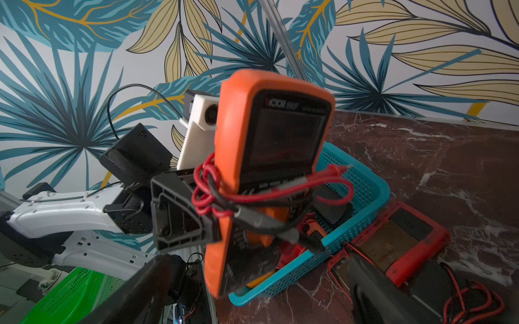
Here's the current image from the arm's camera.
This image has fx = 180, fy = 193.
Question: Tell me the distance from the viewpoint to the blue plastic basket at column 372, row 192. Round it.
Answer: 14 inches.

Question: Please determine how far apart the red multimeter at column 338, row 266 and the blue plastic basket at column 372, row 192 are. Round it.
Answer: 6 inches.

